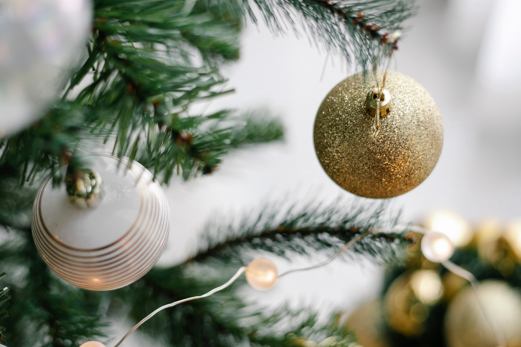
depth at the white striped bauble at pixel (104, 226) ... 193mm
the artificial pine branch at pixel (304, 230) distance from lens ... 263mm
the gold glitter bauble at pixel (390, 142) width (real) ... 57mm
